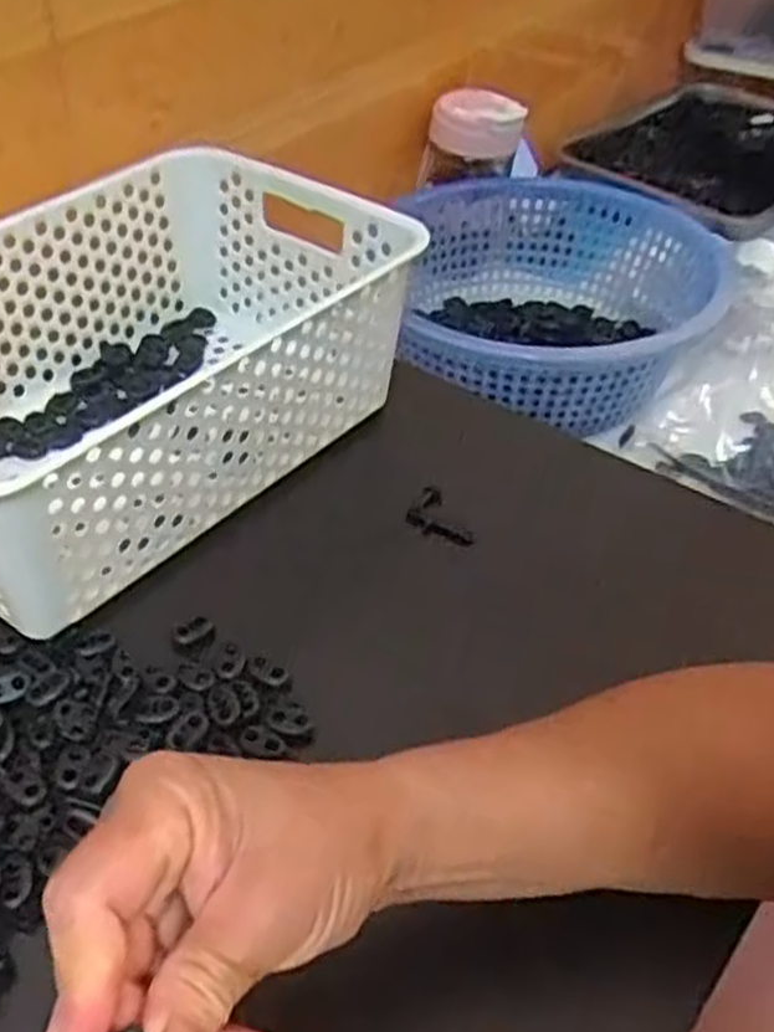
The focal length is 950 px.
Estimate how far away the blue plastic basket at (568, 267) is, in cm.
72.6
